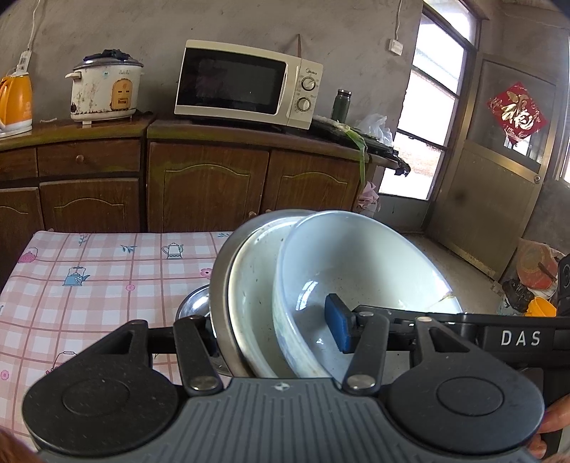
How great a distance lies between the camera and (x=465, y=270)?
1851mm

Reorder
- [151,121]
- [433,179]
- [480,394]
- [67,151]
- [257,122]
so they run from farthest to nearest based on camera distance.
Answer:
[433,179] → [257,122] → [151,121] → [67,151] → [480,394]

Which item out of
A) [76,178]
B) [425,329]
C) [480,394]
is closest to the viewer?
[480,394]

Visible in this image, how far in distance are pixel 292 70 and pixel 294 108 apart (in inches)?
5.33

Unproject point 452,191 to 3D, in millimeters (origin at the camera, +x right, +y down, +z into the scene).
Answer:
(1495, -460, 1977)

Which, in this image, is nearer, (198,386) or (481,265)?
(198,386)

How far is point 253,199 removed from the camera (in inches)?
33.71

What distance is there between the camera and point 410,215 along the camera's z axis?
7.116ft

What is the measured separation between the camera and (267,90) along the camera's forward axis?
74.9 centimetres

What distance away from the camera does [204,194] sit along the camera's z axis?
790 millimetres

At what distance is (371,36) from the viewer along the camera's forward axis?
108.9 centimetres

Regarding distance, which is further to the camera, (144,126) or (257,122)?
(257,122)

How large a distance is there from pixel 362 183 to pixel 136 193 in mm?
759

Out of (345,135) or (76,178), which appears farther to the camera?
(345,135)

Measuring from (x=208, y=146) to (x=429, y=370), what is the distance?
2.546 ft

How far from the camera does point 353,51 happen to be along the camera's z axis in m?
1.116

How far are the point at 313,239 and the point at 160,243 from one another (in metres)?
0.545

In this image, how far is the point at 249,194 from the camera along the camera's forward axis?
843 mm

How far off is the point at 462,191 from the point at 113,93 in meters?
2.461

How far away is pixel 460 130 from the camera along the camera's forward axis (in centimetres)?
177.8

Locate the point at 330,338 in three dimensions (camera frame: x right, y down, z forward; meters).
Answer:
(0.027, 0.055, 0.146)

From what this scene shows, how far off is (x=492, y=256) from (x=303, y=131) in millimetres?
1951

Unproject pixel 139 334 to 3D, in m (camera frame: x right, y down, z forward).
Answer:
(-0.050, 0.032, 0.079)
